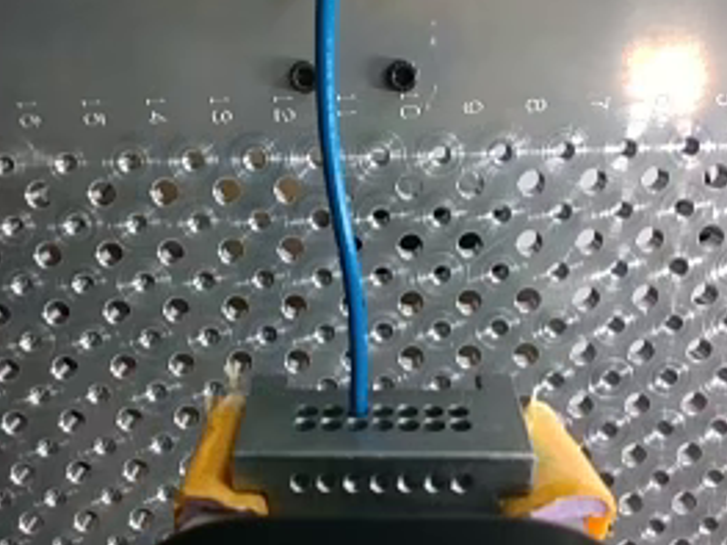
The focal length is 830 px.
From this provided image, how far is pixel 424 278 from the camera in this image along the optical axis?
11.09 inches

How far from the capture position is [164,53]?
26.2cm

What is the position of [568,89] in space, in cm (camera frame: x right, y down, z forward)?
(6.5, -5.8, 26.6)

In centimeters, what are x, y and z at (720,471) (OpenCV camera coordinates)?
(13.1, 7.3, 30.3)

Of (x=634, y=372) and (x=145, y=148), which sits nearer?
(x=145, y=148)

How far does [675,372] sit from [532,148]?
0.096 meters

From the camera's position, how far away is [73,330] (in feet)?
0.935

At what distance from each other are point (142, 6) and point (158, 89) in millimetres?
24

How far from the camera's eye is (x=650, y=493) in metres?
0.304

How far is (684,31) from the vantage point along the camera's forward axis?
26.2cm

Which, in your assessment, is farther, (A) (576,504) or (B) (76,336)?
(B) (76,336)

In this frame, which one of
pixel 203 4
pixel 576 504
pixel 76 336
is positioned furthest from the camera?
pixel 76 336

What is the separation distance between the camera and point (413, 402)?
0.382ft

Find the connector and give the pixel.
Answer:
(382, 452)

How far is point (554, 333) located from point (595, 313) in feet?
0.051

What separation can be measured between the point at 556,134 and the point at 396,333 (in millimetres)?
85

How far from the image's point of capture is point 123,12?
0.258m

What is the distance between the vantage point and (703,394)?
11.59 inches
